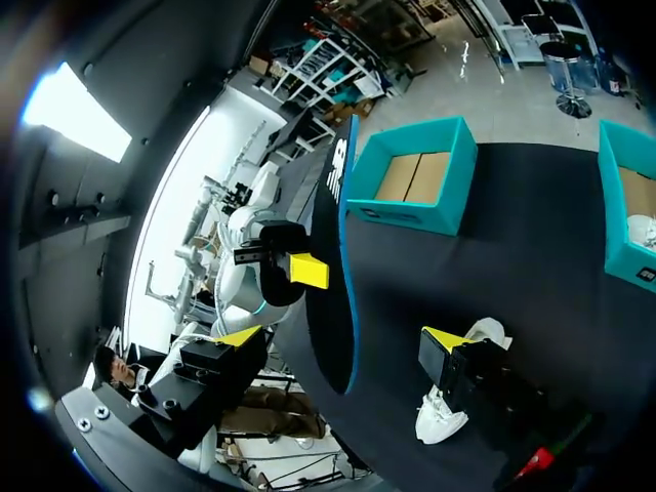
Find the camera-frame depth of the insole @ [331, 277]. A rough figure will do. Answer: It's 17 cm away.
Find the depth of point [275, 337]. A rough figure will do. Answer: It's 93 cm away.
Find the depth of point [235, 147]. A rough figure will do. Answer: It's 370 cm away.
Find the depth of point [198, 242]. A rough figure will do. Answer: It's 352 cm away.
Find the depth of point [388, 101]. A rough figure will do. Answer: It's 267 cm away.
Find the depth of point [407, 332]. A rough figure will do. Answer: It's 49 cm away.
